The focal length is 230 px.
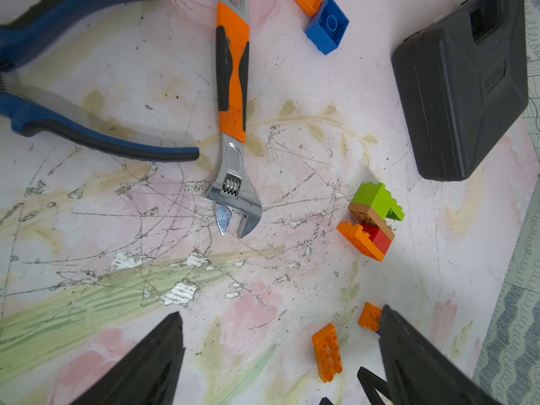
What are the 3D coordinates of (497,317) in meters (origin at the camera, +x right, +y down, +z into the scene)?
(0.642, 0.304, 0.611)

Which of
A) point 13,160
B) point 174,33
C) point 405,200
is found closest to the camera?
point 13,160

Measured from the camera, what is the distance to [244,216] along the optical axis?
0.720 feet

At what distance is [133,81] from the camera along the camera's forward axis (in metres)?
0.17

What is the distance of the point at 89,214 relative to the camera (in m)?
0.17

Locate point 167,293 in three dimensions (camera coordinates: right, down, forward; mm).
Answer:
(-88, 73, 203)

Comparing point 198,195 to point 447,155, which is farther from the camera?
point 447,155

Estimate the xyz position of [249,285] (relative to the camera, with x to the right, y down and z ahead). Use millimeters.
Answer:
(-21, 80, 238)

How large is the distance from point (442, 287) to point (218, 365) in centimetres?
42.6

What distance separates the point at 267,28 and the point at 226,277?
22.5cm

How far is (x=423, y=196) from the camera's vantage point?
0.36 meters

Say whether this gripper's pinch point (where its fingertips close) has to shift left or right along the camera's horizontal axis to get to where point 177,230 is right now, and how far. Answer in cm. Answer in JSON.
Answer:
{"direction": "left", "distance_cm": 8.4}

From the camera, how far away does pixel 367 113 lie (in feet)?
0.92

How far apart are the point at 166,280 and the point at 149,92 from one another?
0.14 meters

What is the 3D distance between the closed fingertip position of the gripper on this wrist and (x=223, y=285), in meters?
0.14

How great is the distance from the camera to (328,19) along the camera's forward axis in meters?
0.22

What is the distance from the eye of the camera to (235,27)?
7.27 inches

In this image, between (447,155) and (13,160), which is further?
(447,155)

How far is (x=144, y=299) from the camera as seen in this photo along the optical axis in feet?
0.64

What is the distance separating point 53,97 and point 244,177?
0.14 metres

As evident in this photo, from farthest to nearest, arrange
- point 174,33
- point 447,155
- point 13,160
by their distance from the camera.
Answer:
point 447,155 > point 174,33 > point 13,160

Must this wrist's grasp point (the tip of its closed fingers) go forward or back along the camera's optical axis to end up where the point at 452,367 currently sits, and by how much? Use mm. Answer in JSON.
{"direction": "back", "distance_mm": 33}

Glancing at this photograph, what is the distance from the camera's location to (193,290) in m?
0.21

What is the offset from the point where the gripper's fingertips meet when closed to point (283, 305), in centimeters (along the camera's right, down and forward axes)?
(1.0, 6.1, 16.3)

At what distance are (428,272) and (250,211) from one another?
367 millimetres

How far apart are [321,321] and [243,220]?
0.560ft

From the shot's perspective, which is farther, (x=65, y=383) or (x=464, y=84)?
(x=464, y=84)
